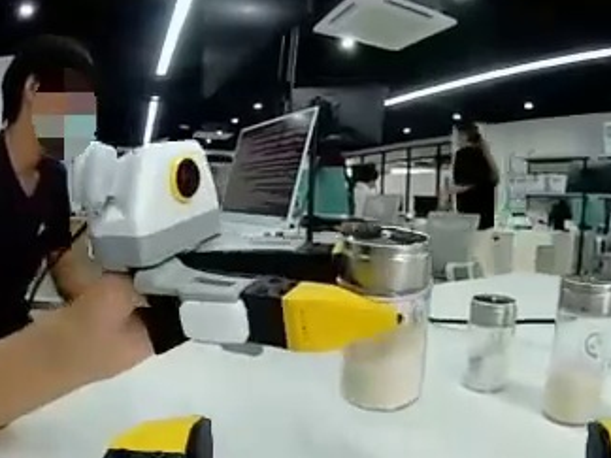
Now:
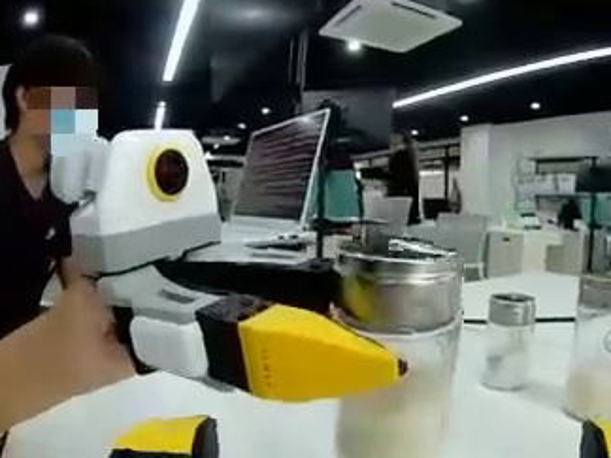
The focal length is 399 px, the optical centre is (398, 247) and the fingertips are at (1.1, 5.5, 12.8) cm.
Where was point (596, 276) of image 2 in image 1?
[578, 279]
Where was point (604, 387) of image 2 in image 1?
[584, 389]
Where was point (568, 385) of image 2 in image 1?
[548, 387]
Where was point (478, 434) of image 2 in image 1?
[459, 434]
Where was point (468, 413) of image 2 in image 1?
[450, 413]
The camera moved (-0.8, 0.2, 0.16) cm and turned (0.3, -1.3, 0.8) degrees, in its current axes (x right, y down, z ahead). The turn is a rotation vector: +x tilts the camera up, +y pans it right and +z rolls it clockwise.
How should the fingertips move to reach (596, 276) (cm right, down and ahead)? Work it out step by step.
In image 1: (578, 279)
Lens distortion: too large to triangulate
Depth ≈ 29.5 cm
Right of the camera ≈ 16.1 cm
Down from the camera ≈ 2.3 cm
From the fingertips = (right, down, depth) − fingertips = (16.1, 2.3, 29.5) − (1.1, 5.5, 12.8) = (15.0, -3.2, 16.7) cm
Between the fingers? no
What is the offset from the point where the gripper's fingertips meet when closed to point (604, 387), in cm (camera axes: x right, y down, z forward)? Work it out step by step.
In image 1: (584, 389)
Lens distortion: too large to triangulate
Depth ≈ 27.5 cm
Right of the camera ≈ 16.5 cm
Down from the camera ≈ 11.2 cm
From the fingertips = (right, down, depth) − fingertips = (16.5, 11.2, 27.5) − (1.1, 5.5, 12.8) = (15.4, 5.7, 14.7) cm
Between the fingers? no
